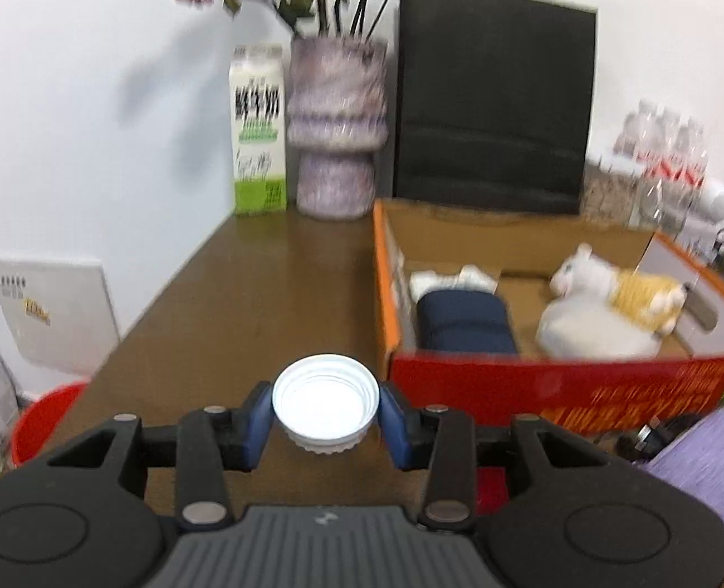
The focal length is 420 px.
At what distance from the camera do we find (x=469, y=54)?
440 mm

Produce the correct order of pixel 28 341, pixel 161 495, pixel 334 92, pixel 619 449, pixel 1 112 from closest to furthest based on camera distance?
1. pixel 161 495
2. pixel 619 449
3. pixel 334 92
4. pixel 1 112
5. pixel 28 341

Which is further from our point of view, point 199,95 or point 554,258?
point 199,95

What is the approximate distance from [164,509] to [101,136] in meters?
0.694

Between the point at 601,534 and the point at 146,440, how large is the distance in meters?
0.101

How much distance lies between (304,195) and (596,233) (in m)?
0.374

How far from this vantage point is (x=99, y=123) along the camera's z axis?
1.952 feet

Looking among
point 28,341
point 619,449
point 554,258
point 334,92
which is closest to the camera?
point 619,449

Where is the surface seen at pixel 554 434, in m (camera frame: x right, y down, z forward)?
(0.047, 0.034, 0.089)

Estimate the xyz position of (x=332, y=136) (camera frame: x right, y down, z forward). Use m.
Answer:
(-0.034, -0.193, 0.482)

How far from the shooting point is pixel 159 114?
1.938ft

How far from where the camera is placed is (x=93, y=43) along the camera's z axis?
1.704ft

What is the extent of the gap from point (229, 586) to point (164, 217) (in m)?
0.749

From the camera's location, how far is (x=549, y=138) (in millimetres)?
475

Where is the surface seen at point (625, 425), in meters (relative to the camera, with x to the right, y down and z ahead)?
(0.173, 0.085, 0.221)

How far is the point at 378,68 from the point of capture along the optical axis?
0.462 m

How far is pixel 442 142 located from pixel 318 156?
0.160 m

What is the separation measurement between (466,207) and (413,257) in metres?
0.164

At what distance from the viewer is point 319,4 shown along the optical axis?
39.7cm

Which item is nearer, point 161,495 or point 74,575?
point 74,575

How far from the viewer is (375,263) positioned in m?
0.428

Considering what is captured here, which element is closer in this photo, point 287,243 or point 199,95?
point 287,243

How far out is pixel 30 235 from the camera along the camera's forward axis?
712 millimetres
